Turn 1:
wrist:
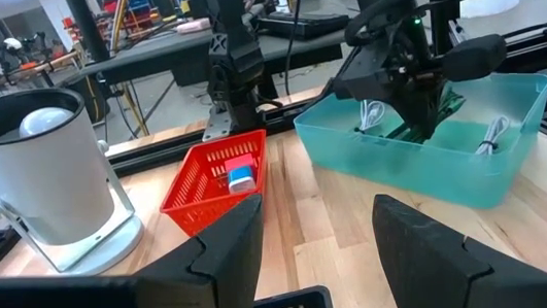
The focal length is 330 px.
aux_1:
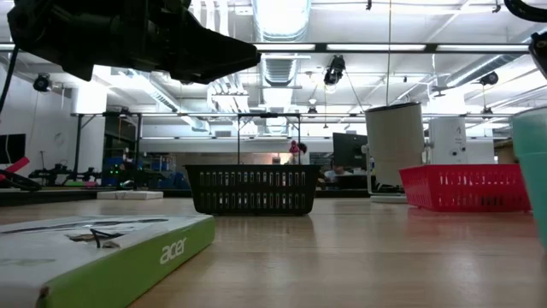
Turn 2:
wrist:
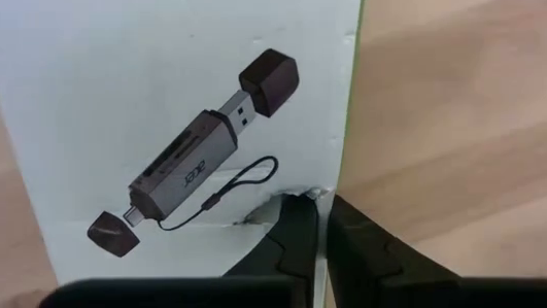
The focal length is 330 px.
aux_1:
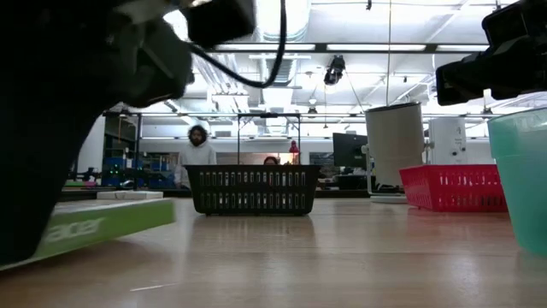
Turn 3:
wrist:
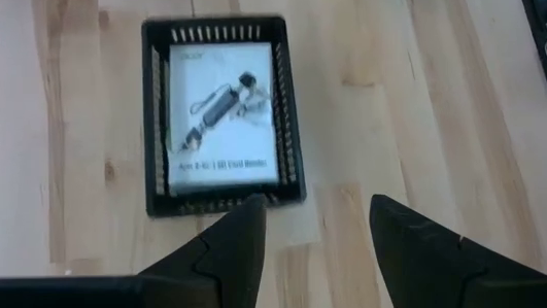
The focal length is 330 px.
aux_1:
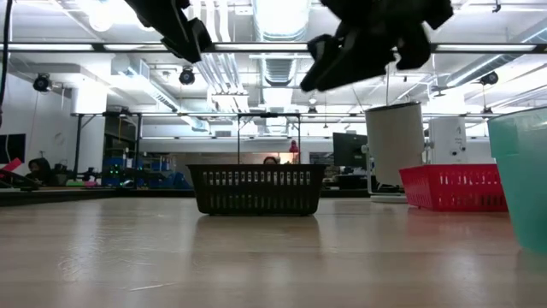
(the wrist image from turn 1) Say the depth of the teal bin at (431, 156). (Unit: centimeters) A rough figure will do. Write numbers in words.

Thirty-one centimetres.

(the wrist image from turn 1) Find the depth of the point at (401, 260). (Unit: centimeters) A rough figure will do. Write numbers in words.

Eight centimetres.

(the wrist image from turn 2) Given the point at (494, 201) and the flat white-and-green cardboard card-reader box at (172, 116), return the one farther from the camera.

The point at (494, 201).

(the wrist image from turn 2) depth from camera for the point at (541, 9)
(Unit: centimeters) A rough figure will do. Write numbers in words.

Nine centimetres.

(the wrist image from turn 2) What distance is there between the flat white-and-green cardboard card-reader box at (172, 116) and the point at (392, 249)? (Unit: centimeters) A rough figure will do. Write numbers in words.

Six centimetres.

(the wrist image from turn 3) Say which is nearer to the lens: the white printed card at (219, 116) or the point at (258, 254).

The point at (258, 254).

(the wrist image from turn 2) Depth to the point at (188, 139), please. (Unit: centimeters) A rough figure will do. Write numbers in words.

Eight centimetres.

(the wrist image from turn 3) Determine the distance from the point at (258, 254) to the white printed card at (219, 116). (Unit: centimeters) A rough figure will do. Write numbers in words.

Nineteen centimetres.

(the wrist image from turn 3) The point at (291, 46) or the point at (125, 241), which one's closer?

The point at (125, 241).

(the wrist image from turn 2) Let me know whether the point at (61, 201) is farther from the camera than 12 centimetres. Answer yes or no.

No.

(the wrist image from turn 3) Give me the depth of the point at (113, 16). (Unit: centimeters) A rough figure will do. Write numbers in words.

Thirty-one centimetres.

